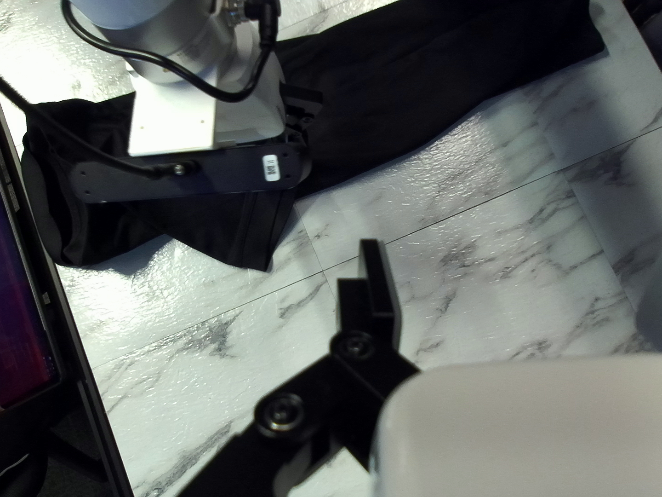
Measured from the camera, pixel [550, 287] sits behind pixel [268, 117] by 0.19 metres.
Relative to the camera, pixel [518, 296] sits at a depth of 0.57 metres.
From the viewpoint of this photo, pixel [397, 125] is 0.58 metres away.
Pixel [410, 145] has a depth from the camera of 0.58 metres.
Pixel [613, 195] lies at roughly 0.58 metres from the camera.
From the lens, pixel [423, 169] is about 0.59 metres away.
